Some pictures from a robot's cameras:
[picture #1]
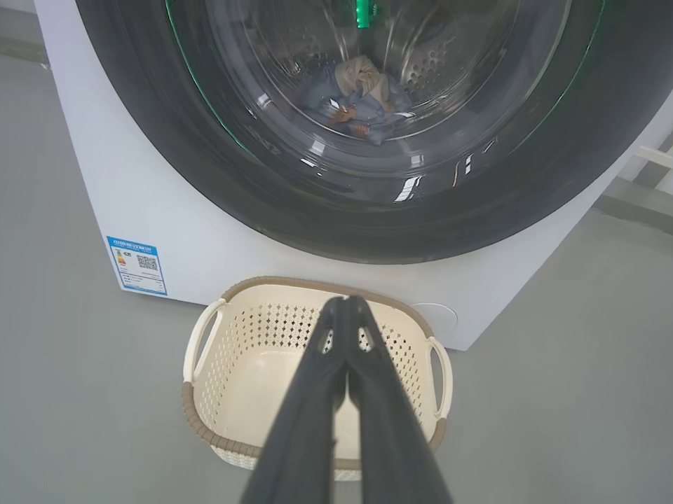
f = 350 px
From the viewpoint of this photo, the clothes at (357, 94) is 16.3 in away.
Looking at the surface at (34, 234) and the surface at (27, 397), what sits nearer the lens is the surface at (27, 397).
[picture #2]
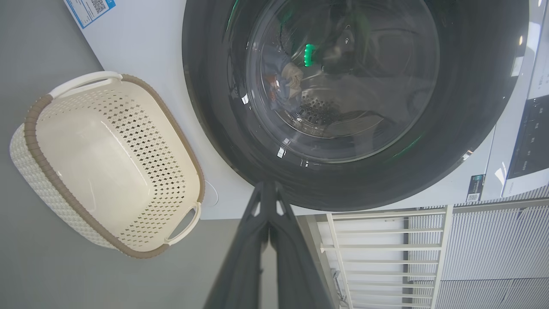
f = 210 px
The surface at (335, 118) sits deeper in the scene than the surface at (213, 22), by 2.8 in.
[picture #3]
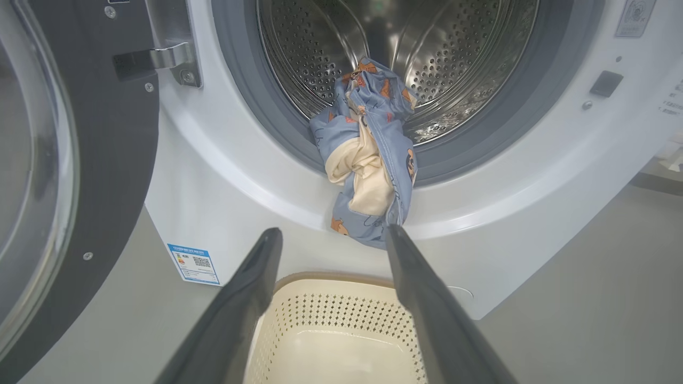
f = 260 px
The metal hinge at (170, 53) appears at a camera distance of 8.4 in.
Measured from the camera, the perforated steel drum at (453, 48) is 19.6 in away.
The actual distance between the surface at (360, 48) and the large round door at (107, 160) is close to 17.7 in.
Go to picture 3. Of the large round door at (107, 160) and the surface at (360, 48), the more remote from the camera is the surface at (360, 48).
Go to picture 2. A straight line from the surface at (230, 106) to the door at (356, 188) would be 10.3 in long.
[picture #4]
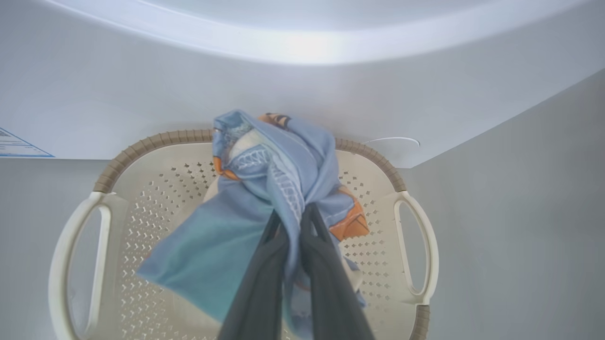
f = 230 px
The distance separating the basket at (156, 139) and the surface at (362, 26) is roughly 7.7 in.
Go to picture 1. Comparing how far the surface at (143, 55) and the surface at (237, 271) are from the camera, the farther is the surface at (237, 271).
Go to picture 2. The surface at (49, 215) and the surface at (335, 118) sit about 19.2 in from each other.
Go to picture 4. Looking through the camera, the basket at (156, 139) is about 8.1 in away.
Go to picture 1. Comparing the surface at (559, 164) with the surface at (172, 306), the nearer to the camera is the surface at (559, 164).
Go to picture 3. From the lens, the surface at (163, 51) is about 8.1 in away.
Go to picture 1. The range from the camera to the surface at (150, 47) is 10.7 in.
